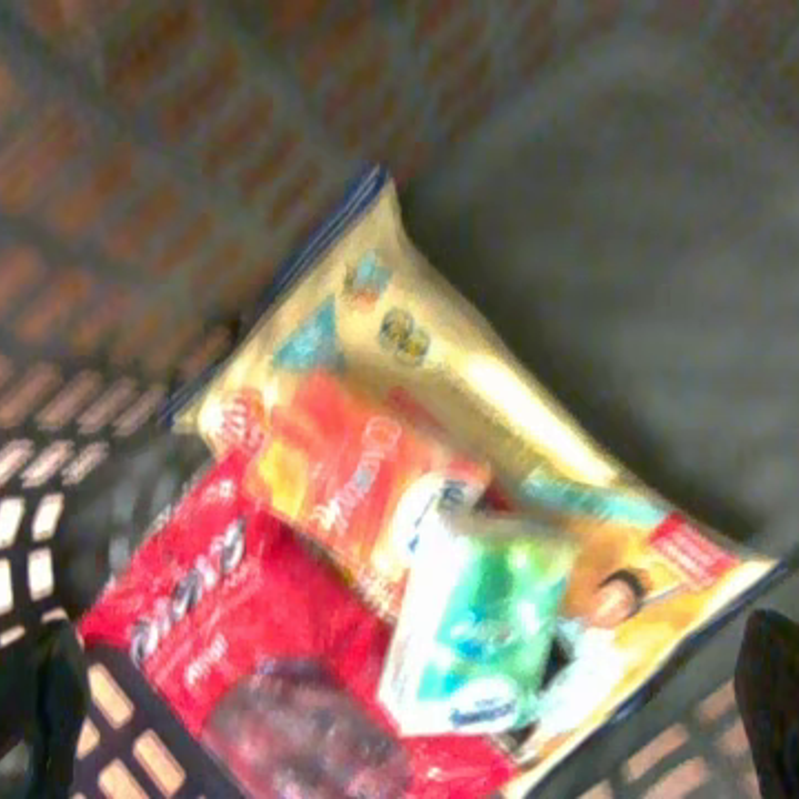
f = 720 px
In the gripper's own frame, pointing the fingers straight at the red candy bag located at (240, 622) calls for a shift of 6.7 centimeters to the left and 12.4 centimeters down.
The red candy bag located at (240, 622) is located 19.8 centimeters from the end effector's fingertips.
